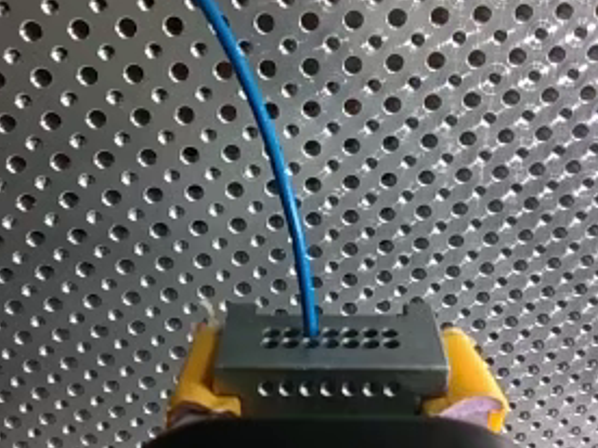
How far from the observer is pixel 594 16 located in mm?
311

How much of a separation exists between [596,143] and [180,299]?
0.784ft

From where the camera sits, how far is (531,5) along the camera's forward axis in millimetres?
306

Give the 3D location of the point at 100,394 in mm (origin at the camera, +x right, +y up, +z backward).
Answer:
(-117, -101, -386)

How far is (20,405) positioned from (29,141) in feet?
0.537

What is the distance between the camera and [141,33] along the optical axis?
11.61 inches

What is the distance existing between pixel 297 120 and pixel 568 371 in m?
0.249

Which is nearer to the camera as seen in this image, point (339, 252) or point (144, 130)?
point (144, 130)

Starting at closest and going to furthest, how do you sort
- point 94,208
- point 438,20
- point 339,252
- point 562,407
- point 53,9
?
point 53,9 → point 438,20 → point 94,208 → point 339,252 → point 562,407

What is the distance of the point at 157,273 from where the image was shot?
1.152ft

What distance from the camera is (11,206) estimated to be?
326 millimetres

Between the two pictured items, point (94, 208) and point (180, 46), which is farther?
point (94, 208)

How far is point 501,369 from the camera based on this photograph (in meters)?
0.410

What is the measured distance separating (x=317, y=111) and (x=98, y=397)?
0.216 meters

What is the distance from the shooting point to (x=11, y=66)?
29.5 centimetres

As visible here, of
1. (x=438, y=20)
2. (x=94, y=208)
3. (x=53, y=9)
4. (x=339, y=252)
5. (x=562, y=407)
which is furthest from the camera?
(x=562, y=407)

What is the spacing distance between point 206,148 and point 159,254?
2.56 inches

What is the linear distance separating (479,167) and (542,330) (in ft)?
0.409

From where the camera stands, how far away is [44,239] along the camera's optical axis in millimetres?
336

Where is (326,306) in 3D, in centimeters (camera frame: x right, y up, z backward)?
(1.6, -4.7, -37.3)

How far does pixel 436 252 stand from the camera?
363 millimetres

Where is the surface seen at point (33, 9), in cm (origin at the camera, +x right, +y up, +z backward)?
(-11.2, 9.1, -28.6)

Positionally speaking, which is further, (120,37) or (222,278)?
(222,278)
